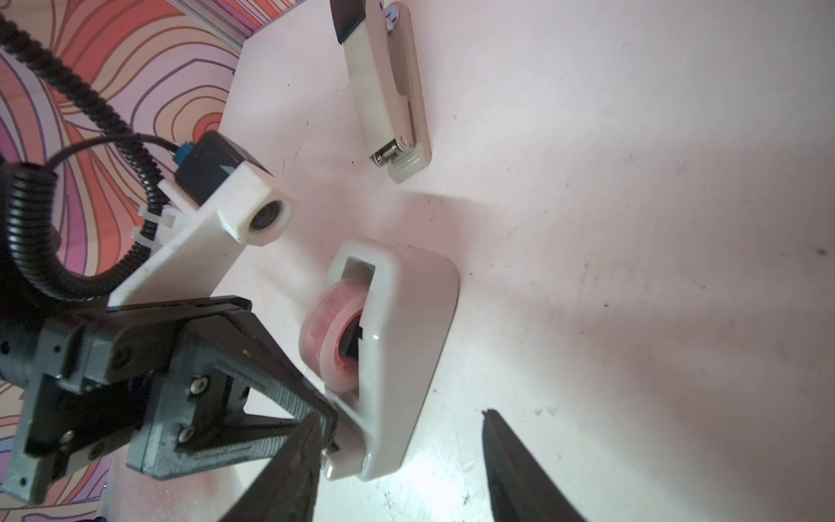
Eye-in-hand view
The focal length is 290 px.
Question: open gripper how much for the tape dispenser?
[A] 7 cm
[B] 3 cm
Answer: [A]

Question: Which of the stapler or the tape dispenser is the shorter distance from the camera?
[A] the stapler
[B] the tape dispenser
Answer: [B]

